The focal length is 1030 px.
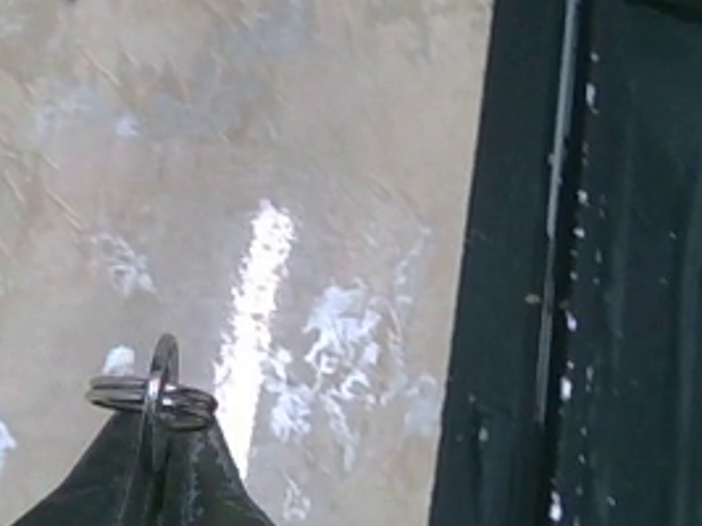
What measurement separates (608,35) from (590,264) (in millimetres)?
95

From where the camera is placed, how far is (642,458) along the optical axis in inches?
14.20

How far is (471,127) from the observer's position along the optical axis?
0.379m

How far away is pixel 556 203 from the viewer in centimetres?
38.3

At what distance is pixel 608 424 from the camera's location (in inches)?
14.19

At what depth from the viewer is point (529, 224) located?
37.6 cm

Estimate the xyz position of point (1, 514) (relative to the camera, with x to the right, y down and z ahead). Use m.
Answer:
(-0.100, 0.072, 0.284)

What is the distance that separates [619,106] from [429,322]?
118 millimetres

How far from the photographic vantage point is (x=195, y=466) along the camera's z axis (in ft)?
0.365

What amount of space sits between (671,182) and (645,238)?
26 mm

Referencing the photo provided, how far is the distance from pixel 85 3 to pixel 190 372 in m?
0.129

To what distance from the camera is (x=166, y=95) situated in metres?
0.338

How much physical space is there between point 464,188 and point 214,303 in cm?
10.3

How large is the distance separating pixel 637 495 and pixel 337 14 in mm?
195

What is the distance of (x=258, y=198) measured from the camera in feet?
1.117

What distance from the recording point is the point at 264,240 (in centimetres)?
33.7

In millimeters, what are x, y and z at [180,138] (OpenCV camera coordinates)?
(-57, -41, 335)

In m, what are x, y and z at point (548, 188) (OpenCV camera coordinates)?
(0.070, -0.027, 0.383)
